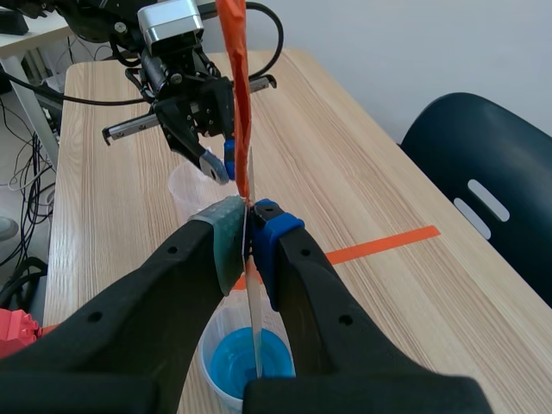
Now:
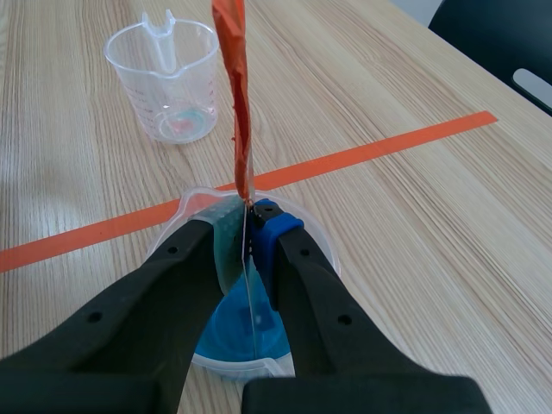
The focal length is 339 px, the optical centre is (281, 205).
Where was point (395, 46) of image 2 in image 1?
[372, 163]
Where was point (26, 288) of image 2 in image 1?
hidden
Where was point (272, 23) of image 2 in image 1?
[281, 136]
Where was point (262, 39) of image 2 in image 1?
[272, 151]
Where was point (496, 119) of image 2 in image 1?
[439, 233]
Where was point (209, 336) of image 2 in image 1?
[225, 388]
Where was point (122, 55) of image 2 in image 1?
[177, 183]
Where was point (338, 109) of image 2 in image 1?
[324, 218]
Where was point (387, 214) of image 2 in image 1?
hidden
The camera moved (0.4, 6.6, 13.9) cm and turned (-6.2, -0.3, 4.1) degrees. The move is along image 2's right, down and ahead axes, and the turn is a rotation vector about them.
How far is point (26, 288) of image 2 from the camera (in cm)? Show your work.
Same point in image 1: hidden, so can't triangulate
Depth by eye ≈ 24.4 cm
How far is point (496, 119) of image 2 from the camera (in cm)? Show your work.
Same point in image 1: (439, 233)
Lens distortion: small
Corrected for the turn = (439, 233) rotated by (6.2, 0.3, -4.1) degrees = (441, 185)
Parallax in y = 185 - 119 = 66 px
Pixels from centre = 185 - 205 = -20 px
Depth = (focal length · move down - pixels from centre · move ahead) / parallax = (339 · 6.6 - (-20) · 13.9) / 66 = (2237.4 - (-278)) / 66 = 2515.4 / 66 = 38.1 cm
